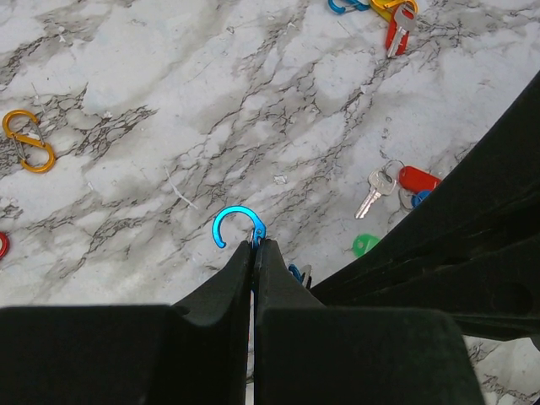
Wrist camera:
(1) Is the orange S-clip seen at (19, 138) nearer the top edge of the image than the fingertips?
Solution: yes
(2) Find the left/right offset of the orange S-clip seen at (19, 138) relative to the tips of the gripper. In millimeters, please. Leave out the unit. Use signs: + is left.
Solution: 178
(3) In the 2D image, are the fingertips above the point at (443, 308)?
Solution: yes
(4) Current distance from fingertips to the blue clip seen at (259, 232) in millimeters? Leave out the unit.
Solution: 8
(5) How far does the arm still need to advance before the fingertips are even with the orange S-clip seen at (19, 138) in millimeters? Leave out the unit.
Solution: 113
